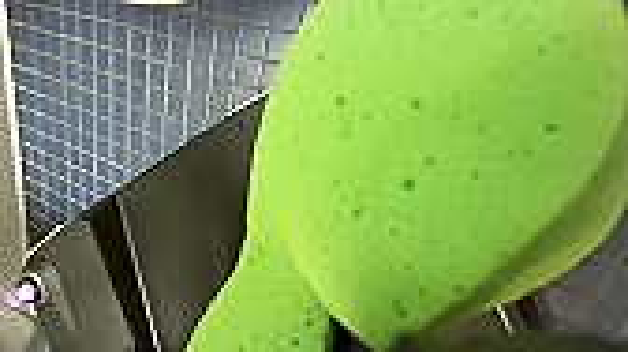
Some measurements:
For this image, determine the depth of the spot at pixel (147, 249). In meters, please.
0.435
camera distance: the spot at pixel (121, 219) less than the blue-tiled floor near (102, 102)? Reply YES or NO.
YES
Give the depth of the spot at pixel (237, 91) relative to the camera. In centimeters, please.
58.9
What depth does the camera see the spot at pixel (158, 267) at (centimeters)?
42.5
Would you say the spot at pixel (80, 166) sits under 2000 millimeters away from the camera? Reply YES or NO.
YES
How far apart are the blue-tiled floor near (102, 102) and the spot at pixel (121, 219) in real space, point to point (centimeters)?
42.2
